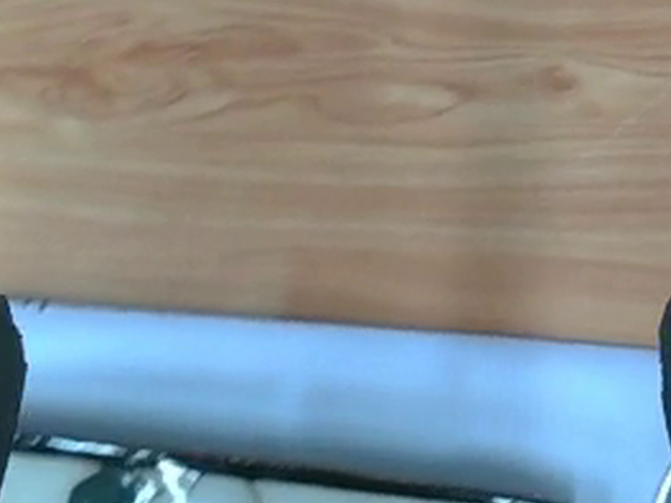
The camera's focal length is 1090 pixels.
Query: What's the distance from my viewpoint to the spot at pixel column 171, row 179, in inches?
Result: 13.3 in
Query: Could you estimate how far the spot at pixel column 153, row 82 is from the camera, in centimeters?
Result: 33.9 cm
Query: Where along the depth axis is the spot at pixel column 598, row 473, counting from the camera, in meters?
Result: 0.319 m
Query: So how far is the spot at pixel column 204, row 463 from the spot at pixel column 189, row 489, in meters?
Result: 0.009 m
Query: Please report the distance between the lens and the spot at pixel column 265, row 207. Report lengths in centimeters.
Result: 33.4 cm
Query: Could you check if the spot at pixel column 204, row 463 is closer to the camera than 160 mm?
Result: No
